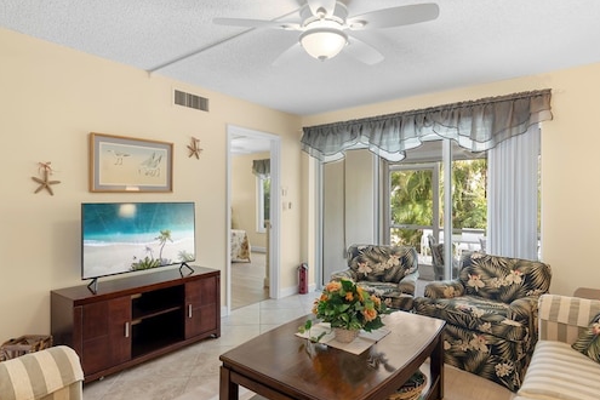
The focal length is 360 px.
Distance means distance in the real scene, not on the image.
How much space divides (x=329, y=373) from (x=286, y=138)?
3720 mm

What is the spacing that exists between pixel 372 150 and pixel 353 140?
0.99ft

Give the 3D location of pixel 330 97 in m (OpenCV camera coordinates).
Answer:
(0.36, -1.21, 4.23)

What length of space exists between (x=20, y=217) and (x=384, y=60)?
3111 millimetres

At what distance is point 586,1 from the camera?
6.98 ft

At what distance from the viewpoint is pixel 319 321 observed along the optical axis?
7.92 feet

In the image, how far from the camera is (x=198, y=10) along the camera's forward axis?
7.37 feet

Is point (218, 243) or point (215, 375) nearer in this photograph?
point (215, 375)

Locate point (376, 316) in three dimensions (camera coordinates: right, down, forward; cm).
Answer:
(44, 67, 205)

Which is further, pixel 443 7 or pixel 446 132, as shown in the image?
pixel 446 132

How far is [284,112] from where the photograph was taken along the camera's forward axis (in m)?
4.94

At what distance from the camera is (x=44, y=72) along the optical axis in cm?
273

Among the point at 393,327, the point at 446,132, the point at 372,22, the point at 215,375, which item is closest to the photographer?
the point at 372,22

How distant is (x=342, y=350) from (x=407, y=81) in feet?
9.03

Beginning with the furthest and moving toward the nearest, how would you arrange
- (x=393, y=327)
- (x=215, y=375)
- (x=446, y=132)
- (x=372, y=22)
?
1. (x=446, y=132)
2. (x=215, y=375)
3. (x=393, y=327)
4. (x=372, y=22)

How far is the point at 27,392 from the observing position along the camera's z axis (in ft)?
4.53

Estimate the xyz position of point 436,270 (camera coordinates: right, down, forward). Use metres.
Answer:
(1.59, 0.82, 4.18)

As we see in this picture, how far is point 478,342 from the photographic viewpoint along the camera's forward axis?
2.70m

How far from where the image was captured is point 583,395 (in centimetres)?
162

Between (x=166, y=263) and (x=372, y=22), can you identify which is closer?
(x=372, y=22)

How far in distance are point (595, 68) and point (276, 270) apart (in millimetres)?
3990

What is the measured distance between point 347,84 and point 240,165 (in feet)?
18.9

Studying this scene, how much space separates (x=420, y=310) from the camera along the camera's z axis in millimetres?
3034
